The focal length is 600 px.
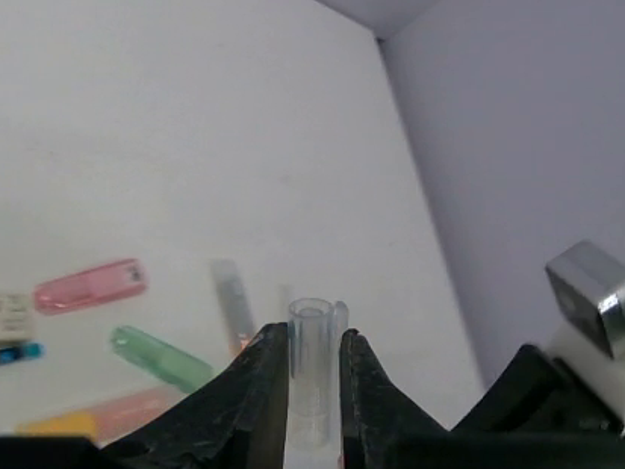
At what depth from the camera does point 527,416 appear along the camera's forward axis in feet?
0.879

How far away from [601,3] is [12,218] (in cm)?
72.6

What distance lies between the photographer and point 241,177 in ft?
1.952

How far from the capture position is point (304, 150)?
0.690 m

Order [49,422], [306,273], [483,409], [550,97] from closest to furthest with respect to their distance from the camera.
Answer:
[483,409]
[49,422]
[306,273]
[550,97]

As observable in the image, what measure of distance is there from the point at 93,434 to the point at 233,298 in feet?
0.563

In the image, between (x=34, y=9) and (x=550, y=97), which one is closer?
(x=34, y=9)

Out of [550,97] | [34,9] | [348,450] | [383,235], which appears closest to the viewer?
[348,450]

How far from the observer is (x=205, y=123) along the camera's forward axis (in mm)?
587

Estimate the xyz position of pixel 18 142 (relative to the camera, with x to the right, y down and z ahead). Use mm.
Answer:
(-210, -65, 438)

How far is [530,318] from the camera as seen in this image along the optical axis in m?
0.791

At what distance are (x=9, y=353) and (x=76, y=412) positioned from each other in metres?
0.056

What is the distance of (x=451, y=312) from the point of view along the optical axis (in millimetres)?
795

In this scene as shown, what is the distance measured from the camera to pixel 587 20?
2.521 ft

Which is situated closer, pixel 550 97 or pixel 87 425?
pixel 87 425

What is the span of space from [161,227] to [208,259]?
0.162 feet

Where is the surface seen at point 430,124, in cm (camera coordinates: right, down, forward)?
(18.1, -16.6, 91.5)

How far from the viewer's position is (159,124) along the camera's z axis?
21.34 inches

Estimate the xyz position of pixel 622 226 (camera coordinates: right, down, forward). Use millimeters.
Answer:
(385, -10, 722)

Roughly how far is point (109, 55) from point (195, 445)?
0.518 meters

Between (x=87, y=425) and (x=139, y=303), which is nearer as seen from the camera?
(x=87, y=425)

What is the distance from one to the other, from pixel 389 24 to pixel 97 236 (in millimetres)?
654

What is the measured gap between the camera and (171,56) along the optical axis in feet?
1.934
